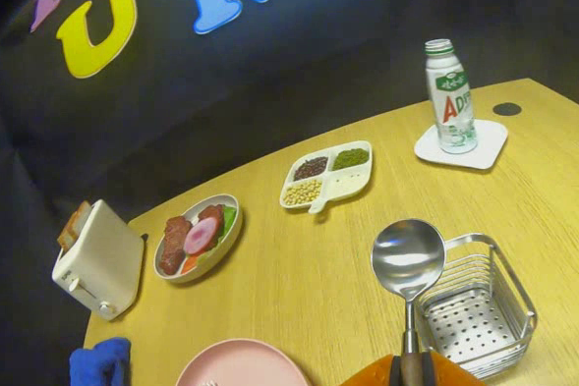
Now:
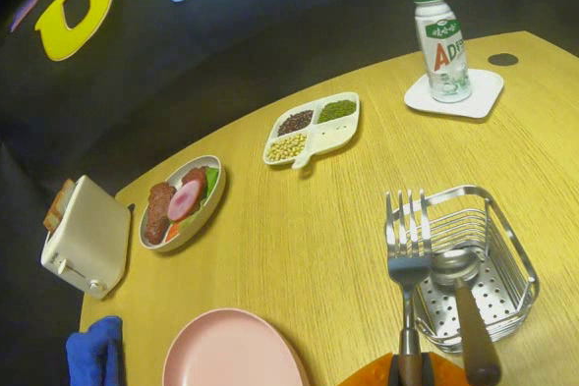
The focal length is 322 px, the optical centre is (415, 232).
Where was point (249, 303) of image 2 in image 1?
[264, 335]
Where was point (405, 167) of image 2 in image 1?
[415, 215]
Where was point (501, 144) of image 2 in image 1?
[504, 194]
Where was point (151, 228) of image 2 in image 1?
[167, 259]
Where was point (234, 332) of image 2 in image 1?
[247, 361]
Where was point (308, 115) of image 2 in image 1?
[323, 162]
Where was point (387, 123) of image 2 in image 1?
[398, 172]
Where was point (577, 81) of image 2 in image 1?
[576, 128]
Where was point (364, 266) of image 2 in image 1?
[376, 306]
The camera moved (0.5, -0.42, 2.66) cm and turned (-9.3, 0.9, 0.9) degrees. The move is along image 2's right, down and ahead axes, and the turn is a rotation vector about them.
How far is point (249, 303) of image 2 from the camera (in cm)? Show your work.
In image 1: (264, 335)
Lens distortion: too large to triangulate
Depth by eye ≈ 31.5 cm
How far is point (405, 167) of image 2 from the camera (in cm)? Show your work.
In image 1: (415, 215)
Lens distortion: too large to triangulate
Depth by eye ≈ 37.4 cm
